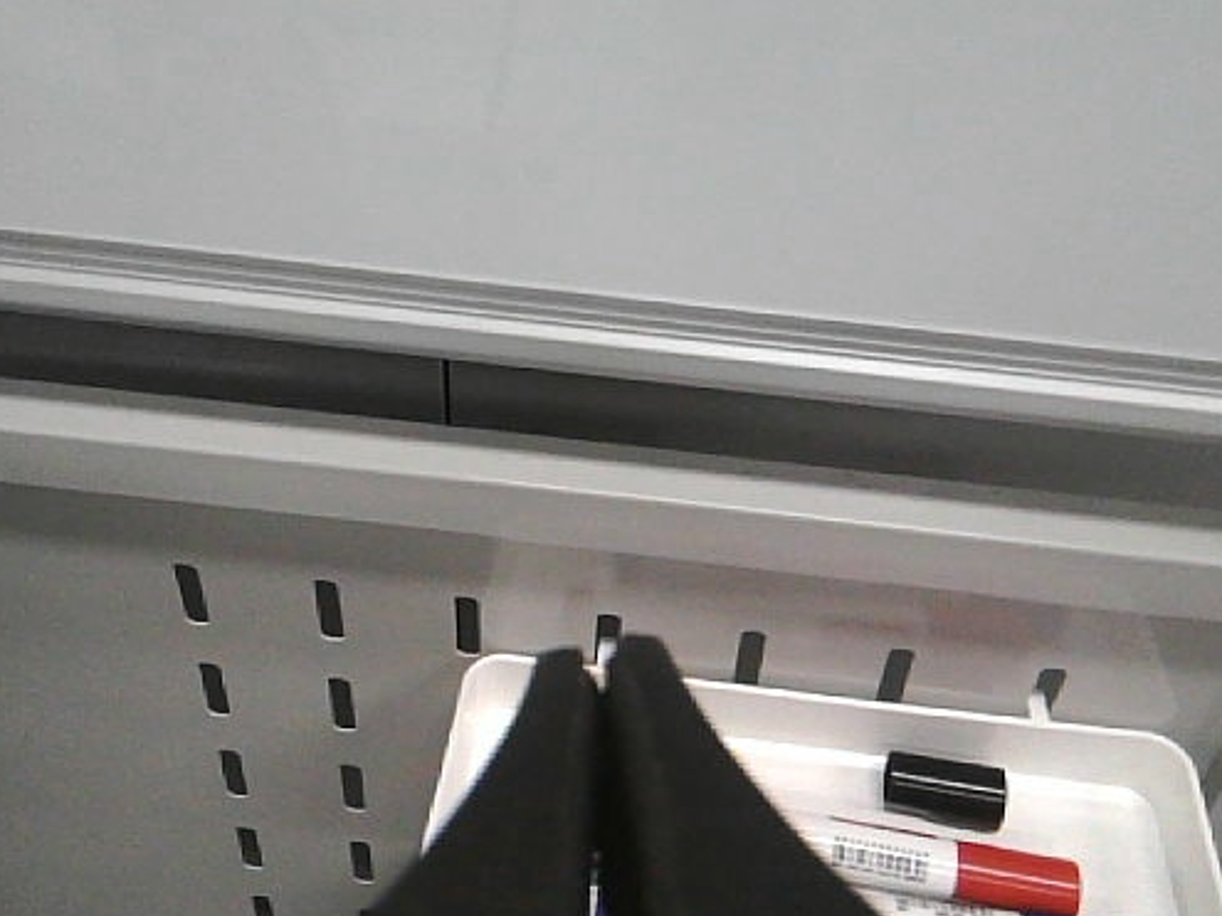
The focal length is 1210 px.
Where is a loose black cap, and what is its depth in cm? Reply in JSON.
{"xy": [946, 783], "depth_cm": 34.2}
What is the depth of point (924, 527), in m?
0.30
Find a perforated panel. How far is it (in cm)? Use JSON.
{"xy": [104, 677], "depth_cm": 38.1}
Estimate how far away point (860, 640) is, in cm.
33.9
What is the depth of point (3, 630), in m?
0.37
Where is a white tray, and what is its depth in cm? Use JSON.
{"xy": [1151, 774], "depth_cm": 34.2}
